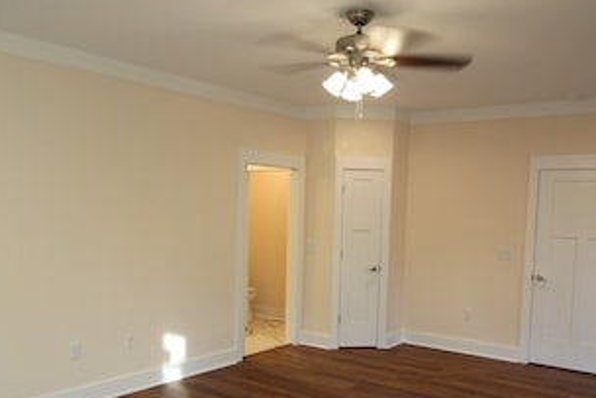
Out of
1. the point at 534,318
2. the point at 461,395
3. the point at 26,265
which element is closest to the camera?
the point at 26,265

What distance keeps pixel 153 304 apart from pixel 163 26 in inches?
92.5

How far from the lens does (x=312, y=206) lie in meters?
6.65

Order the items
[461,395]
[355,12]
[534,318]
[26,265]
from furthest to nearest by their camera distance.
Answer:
1. [534,318]
2. [461,395]
3. [26,265]
4. [355,12]

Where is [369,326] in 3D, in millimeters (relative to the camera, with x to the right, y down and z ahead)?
(812, 1456, 6550)

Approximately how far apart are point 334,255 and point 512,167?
2076 mm

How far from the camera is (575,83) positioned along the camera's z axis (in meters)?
5.04

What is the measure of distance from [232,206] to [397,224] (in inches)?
78.9

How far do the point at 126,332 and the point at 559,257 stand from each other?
13.8ft

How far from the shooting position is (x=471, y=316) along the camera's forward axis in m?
6.36

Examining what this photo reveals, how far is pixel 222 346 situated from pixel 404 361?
1.90 metres

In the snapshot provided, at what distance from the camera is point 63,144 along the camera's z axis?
439 centimetres

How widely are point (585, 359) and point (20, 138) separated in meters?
5.36

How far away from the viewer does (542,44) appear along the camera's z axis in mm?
3953

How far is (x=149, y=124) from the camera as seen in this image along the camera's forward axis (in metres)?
5.00

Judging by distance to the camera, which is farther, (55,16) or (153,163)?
(153,163)

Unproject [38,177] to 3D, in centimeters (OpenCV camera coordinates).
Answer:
(-183, -13, 424)

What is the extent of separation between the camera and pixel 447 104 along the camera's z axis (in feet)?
20.5

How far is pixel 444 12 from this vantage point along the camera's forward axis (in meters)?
3.39

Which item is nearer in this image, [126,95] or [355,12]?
[355,12]

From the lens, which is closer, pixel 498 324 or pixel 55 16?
pixel 55 16

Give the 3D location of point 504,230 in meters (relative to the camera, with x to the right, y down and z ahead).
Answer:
(2.17, 0.35, 6.18)

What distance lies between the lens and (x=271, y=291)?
27.2ft
